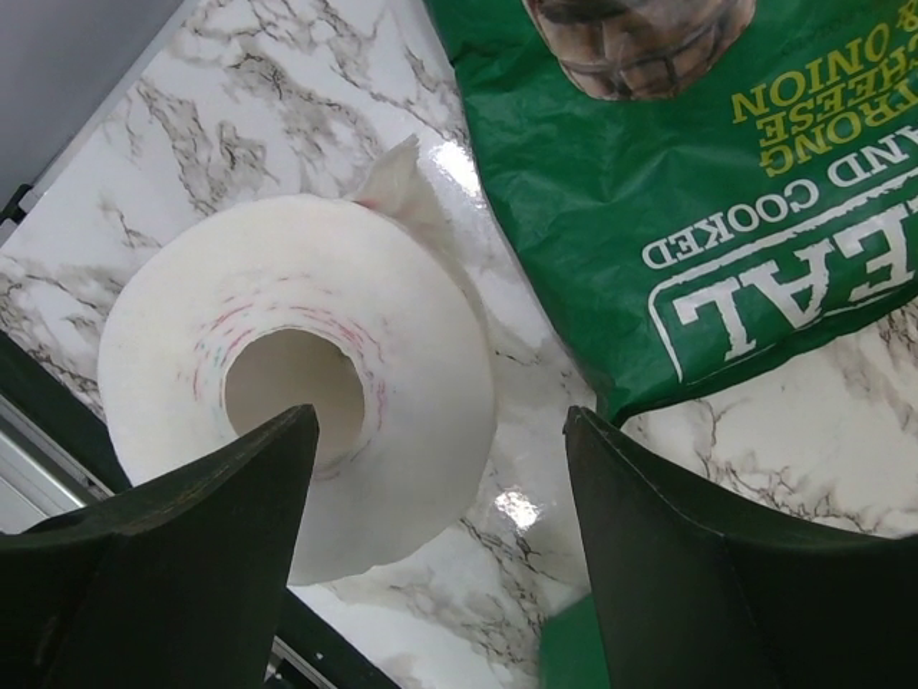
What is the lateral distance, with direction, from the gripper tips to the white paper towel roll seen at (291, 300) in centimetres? left by 3.8 cm
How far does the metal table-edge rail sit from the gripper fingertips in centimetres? around 24.3 cm
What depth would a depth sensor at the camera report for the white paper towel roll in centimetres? around 14.5 cm
